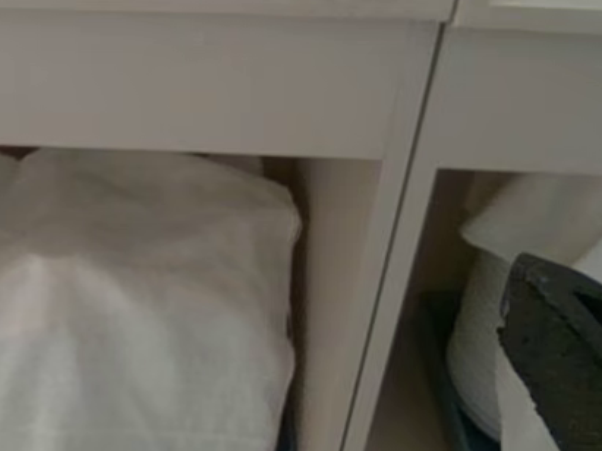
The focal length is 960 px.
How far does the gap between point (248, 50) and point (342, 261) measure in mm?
209

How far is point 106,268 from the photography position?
0.793 meters

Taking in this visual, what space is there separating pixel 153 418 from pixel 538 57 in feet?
1.425

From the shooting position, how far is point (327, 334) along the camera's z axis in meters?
0.770

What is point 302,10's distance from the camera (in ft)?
1.825

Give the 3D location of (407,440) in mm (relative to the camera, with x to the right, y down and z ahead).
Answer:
(100, 211, 966)

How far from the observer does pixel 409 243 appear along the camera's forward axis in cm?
65.8

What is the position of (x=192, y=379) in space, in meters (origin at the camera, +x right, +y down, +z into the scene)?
(-0.095, 0.134, 0.827)

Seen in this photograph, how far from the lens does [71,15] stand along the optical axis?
0.539 m

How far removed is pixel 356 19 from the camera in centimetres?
56.6

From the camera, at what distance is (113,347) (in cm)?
79.9

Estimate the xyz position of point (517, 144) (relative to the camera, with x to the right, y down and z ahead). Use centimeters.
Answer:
(12.3, -4.7, 62.3)

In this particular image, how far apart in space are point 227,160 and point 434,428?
0.337m

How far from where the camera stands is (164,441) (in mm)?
831

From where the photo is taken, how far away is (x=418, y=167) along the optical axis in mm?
630
